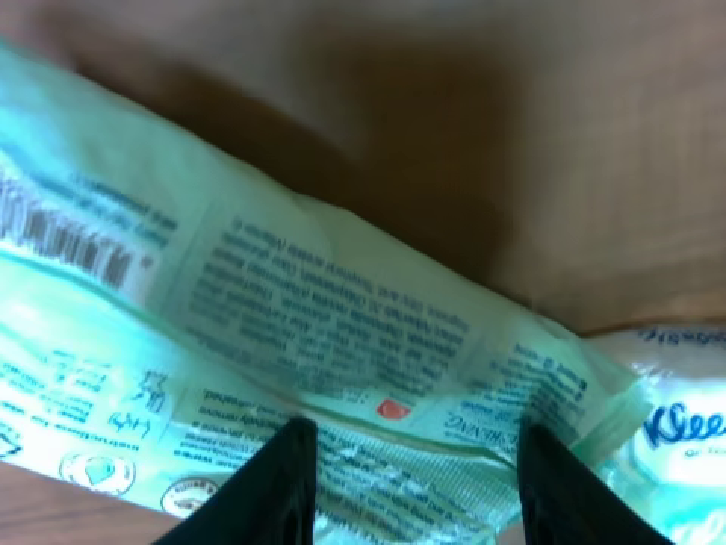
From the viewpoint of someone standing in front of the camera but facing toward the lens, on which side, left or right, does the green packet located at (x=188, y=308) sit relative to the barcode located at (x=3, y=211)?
left
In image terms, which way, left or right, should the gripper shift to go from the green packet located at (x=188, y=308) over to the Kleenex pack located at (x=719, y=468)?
right
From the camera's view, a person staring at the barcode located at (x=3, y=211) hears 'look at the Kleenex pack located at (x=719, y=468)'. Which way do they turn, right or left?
right
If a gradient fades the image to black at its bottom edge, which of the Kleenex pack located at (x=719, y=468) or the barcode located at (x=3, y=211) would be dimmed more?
the Kleenex pack
